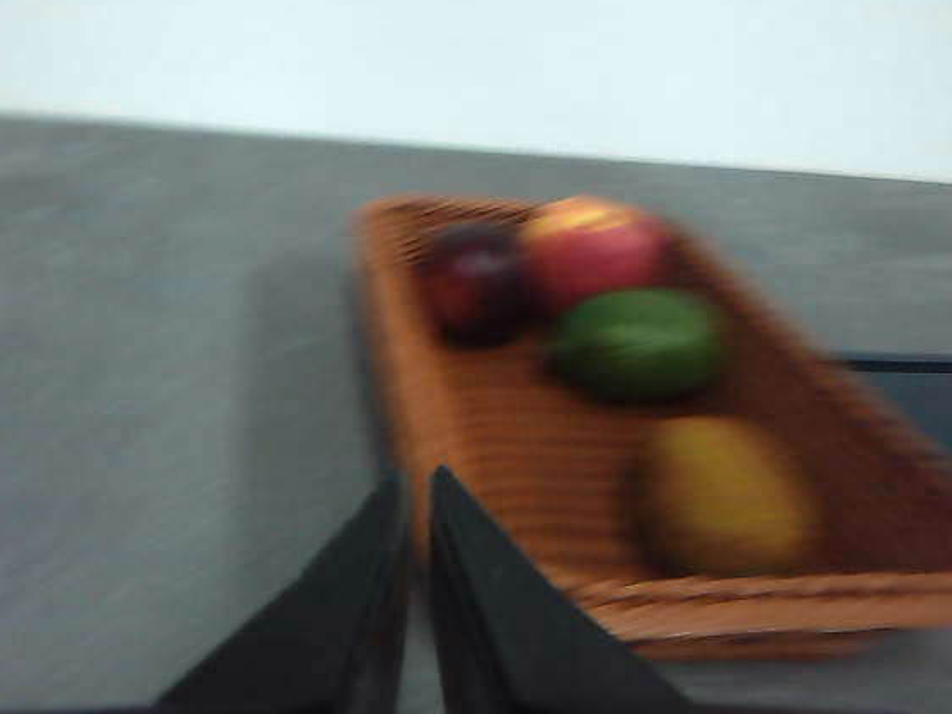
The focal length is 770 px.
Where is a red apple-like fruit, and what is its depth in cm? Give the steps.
Pixel: (472, 278)
Edge pixels: (473, 222), (473, 343)
Size in the image = 343 - 222 = 121 px
Actual size ~ 6.3 cm
Depth = focal length * actual size / size in the image = 770 * 6.3 / 121 = 40.1 cm
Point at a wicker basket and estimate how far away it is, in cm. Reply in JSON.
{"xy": [545, 454], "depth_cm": 34.2}
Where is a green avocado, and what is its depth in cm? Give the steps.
Pixel: (639, 343)
Edge pixels: (550, 345), (722, 345)
Size in the image = 722 - 550 = 172 px
Actual size ~ 8.0 cm
Depth = focal length * actual size / size in the image = 770 * 8.0 / 172 = 35.8 cm
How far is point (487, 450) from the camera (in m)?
0.338
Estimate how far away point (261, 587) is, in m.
0.274
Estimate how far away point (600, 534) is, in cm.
30.4
